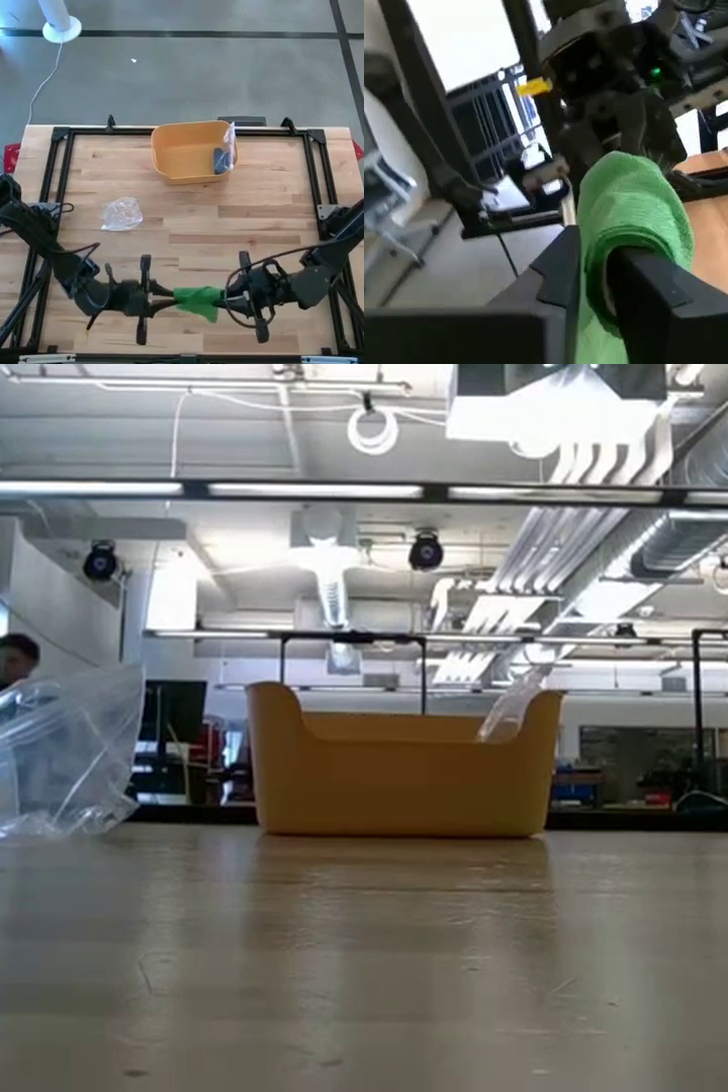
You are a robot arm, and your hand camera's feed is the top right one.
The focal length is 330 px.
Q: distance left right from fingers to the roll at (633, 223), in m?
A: Right: 0.008 m
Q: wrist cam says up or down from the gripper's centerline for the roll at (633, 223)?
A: Up
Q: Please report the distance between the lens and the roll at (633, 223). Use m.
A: 0.087 m
